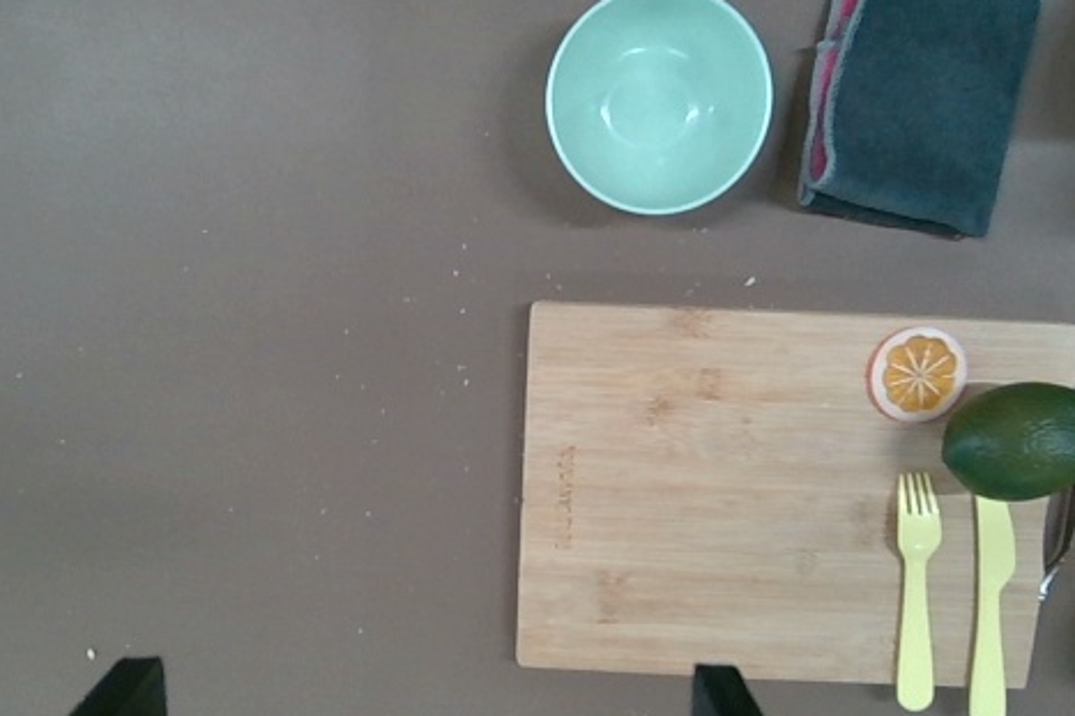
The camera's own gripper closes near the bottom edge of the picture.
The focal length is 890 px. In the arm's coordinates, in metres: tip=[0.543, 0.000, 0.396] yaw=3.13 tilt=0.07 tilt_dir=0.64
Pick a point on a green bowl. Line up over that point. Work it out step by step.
Green bowl: pixel (661, 74)
Spot straight below the gripper: (507, 356)
Error right in the picture ≈ 0.090 m
Error up in the picture ≈ 0.164 m
Picture right, in the arm's axes = (cos(yaw), sin(yaw)) = (cos(3.13), sin(3.13)) = (-1.000, 0.012)
Picture up, in the arm's axes = (-sin(yaw), cos(yaw)) = (-0.012, -1.000)
Move = error right × picture right + error up × picture up = 0.090 × (-1.000, 0.012) + 0.164 × (-0.012, -1.000) = (-0.092, -0.163) m
New position = tip + move = (0.543, 0.000) + (-0.092, -0.163) = (0.451, -0.163) m
Length of the move = √((-0.092)² + (-0.163)²) = 0.187 m
Lined up already (within 0.02 m)? 0.187 ≥ 0.02, so no
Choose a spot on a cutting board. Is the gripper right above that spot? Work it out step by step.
Cutting board: pixel (712, 454)
Spot straight below the gripper: (507, 356)
Error right in the picture ≈ 0.126 m
Error up in the picture ≈ -0.060 m
Picture right, in the arm's axes = (cos(yaw), sin(yaw)) = (cos(3.13), sin(3.13)) = (-1.000, 0.012)
Picture up, in the arm's axes = (-sin(yaw), cos(yaw)) = (-0.012, -1.000)
Move = error right × picture right + error up × picture up = 0.126 × (-1.000, 0.012) + (-0.060) × (-0.012, -1.000) = (-0.125, 0.062) m
New position = tip + move = (0.543, 0.000) + (-0.125, 0.062) = (0.418, 0.062) m
Length of the move = √((-0.125)² + 0.062²) = 0.140 m
Lined up (within 0.02 m)? 0.140 ≥ 0.02, so no
